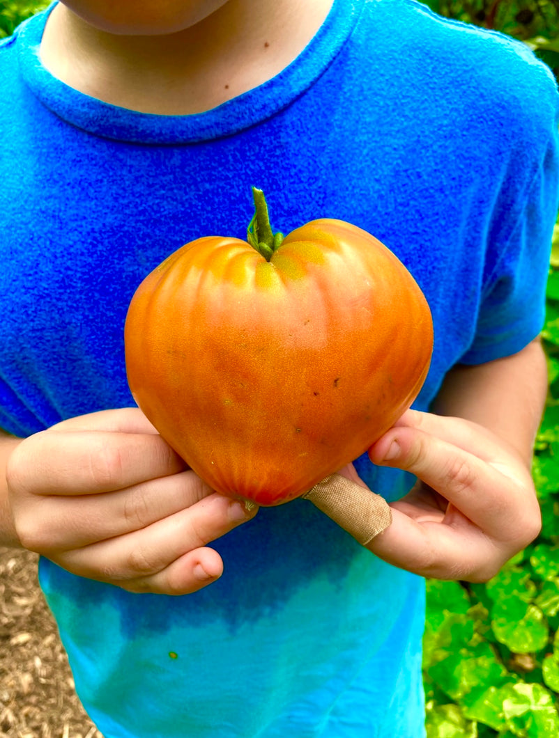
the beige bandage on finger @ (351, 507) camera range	16.4 inches.
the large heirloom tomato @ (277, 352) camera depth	14.4 inches.
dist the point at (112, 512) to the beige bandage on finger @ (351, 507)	3.8 inches.
